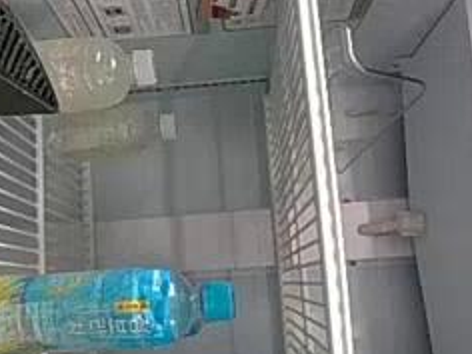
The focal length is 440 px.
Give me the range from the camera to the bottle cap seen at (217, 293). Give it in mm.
It's roughly 335mm from the lens.
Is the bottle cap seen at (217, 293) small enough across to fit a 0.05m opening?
Yep.
